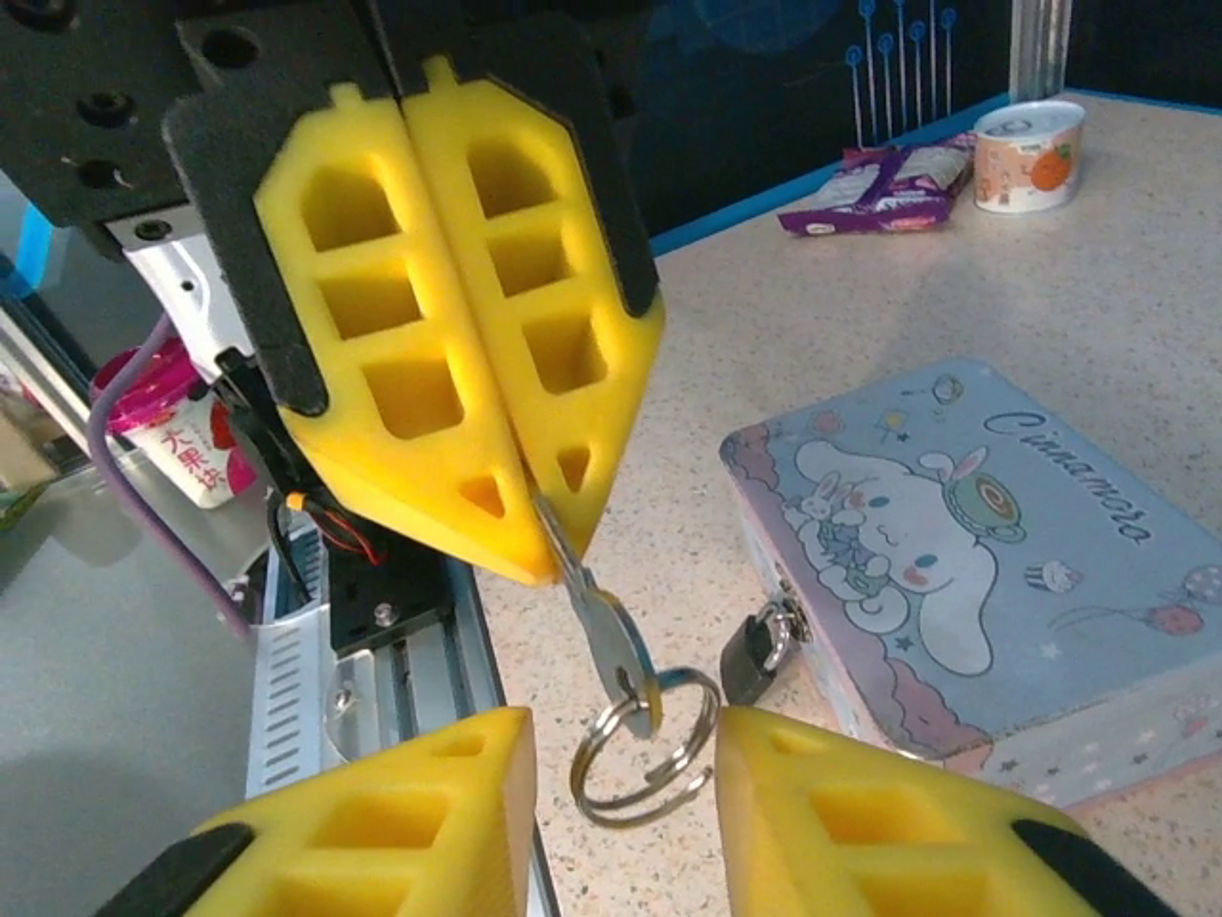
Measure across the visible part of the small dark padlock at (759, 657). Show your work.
Real span ≈ 2.4 cm
Edges: (733, 638), (776, 670)
Span in the image = √((776 − 733)² + (670 − 638)²) = 54 px
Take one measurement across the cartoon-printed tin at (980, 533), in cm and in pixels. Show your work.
Real span ≈ 18.3 cm
Edges: (924, 370), (1074, 804)
Span in the image = √((1074 − 924)² + (804 − 370)²) = 459 px
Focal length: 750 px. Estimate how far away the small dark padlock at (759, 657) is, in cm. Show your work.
Distance from the camera = focal length × real span ÷ span in the image = 750 × 2.4 ÷ 54 = 33.3 cm
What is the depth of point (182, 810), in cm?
36.3
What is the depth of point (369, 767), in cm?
7.4
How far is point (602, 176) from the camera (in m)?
0.10
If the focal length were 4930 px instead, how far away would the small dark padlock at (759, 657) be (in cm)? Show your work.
Distance from the camera = focal length × real span ÷ span in the image = 4930 × 2.4 ÷ 54 = 219.1 cm
